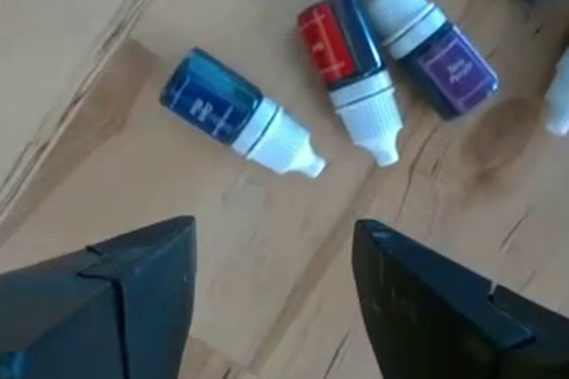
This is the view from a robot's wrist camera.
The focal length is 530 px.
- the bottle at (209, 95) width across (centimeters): 1.6
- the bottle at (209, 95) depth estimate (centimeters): 14.6
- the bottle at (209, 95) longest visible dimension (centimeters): 4.8
